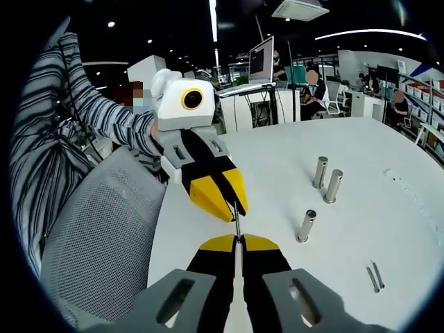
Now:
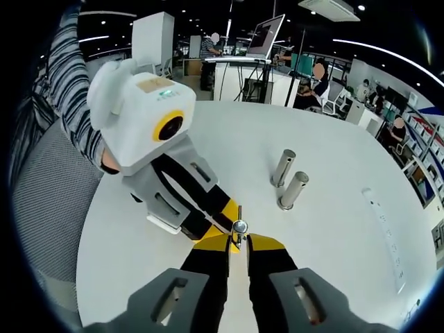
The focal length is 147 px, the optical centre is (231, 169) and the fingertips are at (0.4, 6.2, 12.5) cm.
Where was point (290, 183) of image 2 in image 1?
[330, 180]
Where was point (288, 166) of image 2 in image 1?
[324, 170]
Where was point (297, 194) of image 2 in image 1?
[338, 187]
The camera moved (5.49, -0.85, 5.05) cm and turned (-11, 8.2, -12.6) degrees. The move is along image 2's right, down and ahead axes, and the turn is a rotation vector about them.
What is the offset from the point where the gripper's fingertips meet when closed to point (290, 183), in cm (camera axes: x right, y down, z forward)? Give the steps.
Match in image 1: (330, 180)
Lens distortion: too large to triangulate
Estimated depth ≈ 18.3 cm
Right of the camera ≈ 7.8 cm
Down from the camera ≈ 1.8 cm
From the fingertips = (right, down, depth) - fingertips = (7.8, 1.8, 18.3) - (0.4, 6.2, 12.5) = (7.4, -4.4, 5.8) cm
Would closing now pinch that exact spot? no
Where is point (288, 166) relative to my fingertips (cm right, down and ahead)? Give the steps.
Match in image 1: (324, 170)
Lens distortion: too large to triangulate
Estimated depth ≈ 20.8 cm
Right of the camera ≈ 8.6 cm
Down from the camera ≈ -0.4 cm
From the fingertips = (right, down, depth) - fingertips = (8.6, -0.4, 20.8) - (0.4, 6.2, 12.5) = (8.2, -6.6, 8.3) cm
Would closing now pinch that exact spot? no
